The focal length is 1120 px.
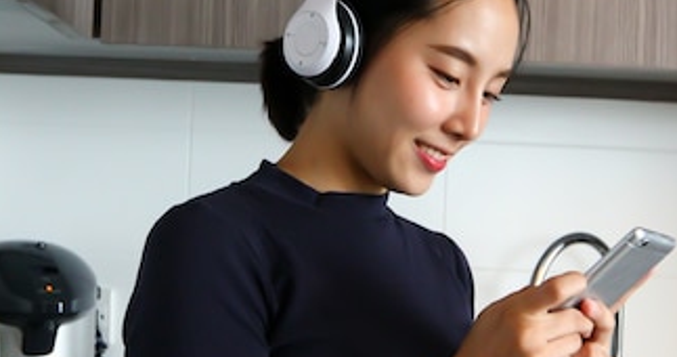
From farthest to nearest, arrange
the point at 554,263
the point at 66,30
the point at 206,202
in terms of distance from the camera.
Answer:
the point at 554,263 → the point at 66,30 → the point at 206,202

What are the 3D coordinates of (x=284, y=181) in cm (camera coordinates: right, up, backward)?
(-4, 0, -85)

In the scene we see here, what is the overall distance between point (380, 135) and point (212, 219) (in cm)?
13

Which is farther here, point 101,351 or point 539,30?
point 101,351

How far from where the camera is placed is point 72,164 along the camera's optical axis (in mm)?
1796

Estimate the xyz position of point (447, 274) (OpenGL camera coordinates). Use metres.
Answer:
(0.09, -0.08, -0.95)

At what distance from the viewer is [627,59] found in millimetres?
1472

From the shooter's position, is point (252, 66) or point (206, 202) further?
point (252, 66)

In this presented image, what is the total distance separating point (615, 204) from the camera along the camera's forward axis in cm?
178

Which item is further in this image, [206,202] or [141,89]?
[141,89]

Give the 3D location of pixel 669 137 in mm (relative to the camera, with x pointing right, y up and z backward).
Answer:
(534, 66, -1784)

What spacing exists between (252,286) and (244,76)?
3.34ft

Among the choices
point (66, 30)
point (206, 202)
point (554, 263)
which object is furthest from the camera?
point (554, 263)

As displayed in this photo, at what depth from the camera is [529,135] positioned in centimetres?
178

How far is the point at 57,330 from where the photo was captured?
60.6 inches

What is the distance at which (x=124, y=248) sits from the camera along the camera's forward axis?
1787 mm

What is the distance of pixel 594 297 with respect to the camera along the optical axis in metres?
0.77

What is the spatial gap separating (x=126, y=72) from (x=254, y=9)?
37 centimetres

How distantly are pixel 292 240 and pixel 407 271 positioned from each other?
12 cm

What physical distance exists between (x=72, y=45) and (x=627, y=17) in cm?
78

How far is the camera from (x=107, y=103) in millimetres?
1801

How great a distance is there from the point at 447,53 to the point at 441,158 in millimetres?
76

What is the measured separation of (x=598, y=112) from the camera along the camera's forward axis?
178 centimetres
